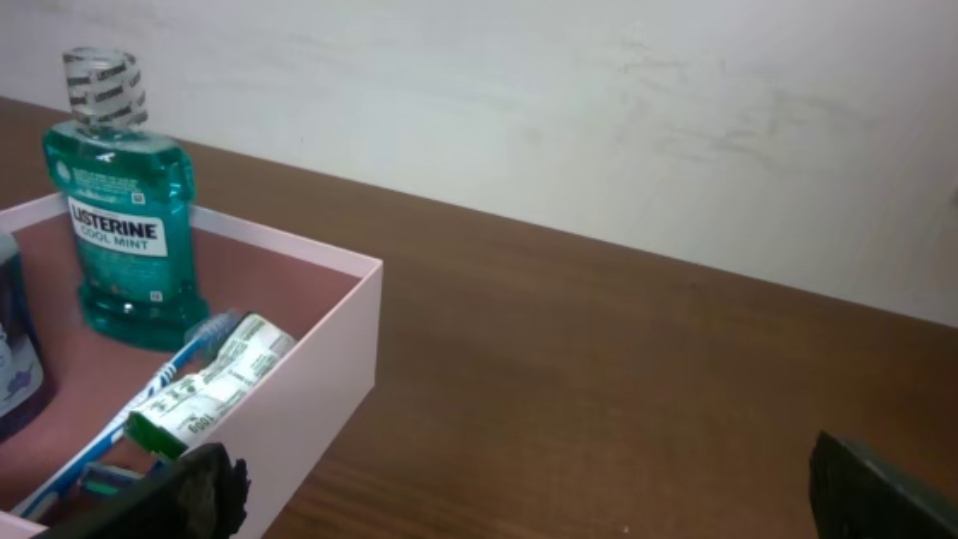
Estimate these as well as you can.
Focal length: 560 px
What distance along the pointing axis separates the jaws from the blue mouthwash bottle seen at (120, 168), in cm? Tell me briefly.
Close to 21.1 cm.
What distance along the pointing axis separates the jaws from the blue toothbrush seen at (211, 332), in cm? Tell me briefly.
Close to 21.4 cm.
What distance along the pointing axis separates the jaws from the toothpaste tube seen at (170, 420), in cm? Tell me briefly.
Close to 13.3 cm.
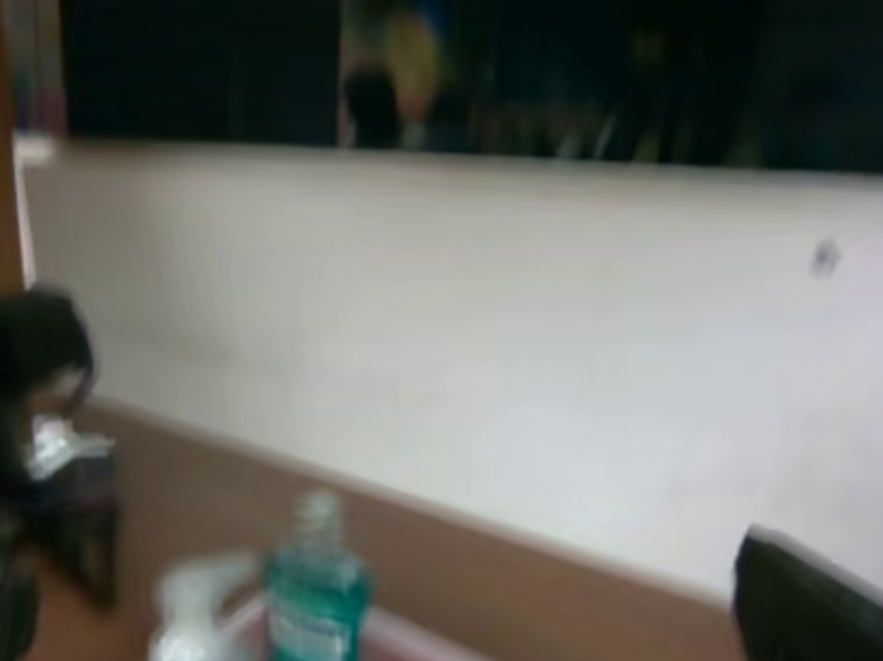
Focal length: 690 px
What distance along the pointing axis separates the jaws from the blue mouthwash bottle seen at (318, 577), in cm? Tell me briefly.
Close to 26.6 cm.
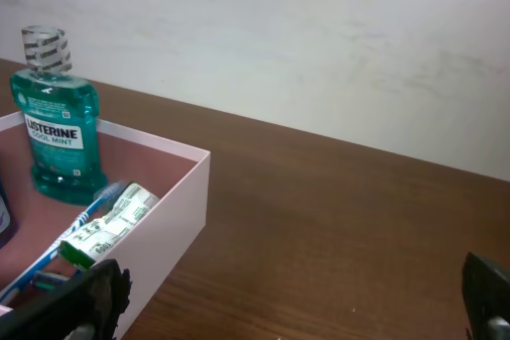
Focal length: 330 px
What distance along the pointing axis separates the jaws from the blue mouthwash bottle seen at (55, 97), in cm? Tell me briefly.
Close to 21.1 cm.
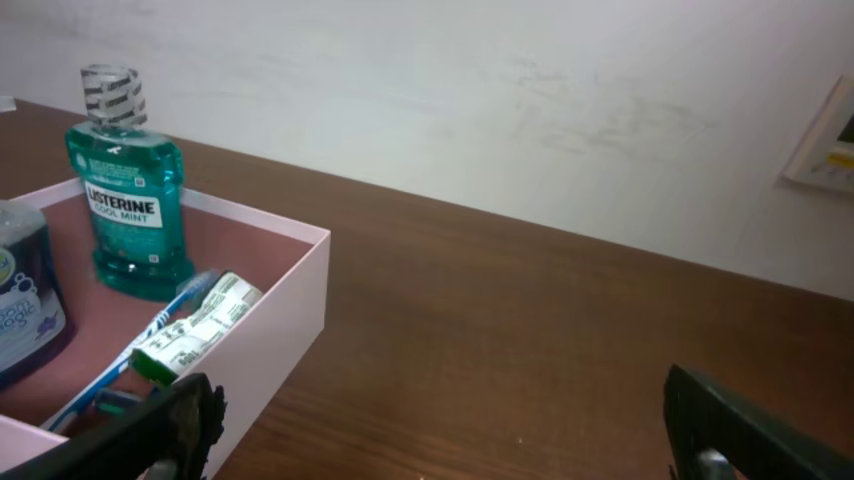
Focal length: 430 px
What distance along the pointing axis separates the jaws from the blue mouthwash bottle seen at (126, 159), in cm? Tell me briefly.
Close to 21.1 cm.
